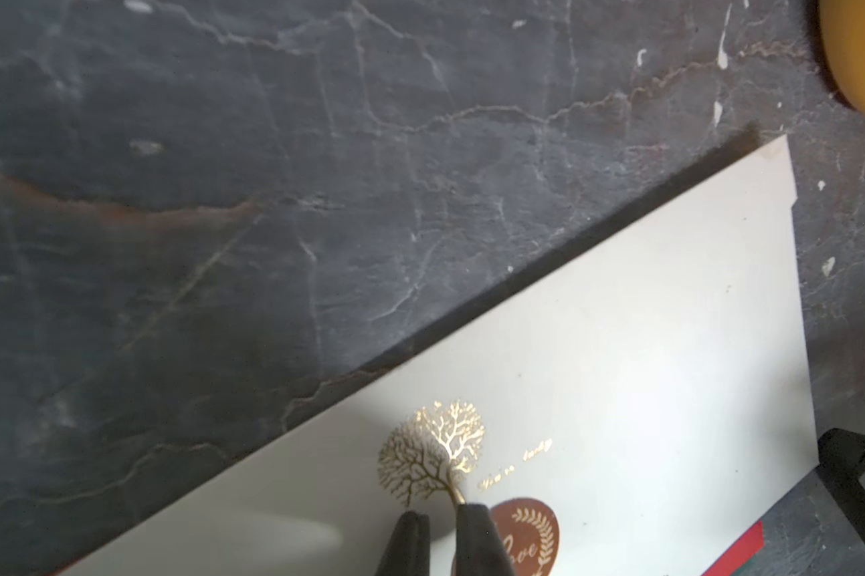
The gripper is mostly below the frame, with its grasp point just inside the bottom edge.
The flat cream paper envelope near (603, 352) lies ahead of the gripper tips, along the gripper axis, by 3 cm.
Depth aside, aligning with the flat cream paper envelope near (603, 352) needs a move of 4 cm right and 2 cm up.
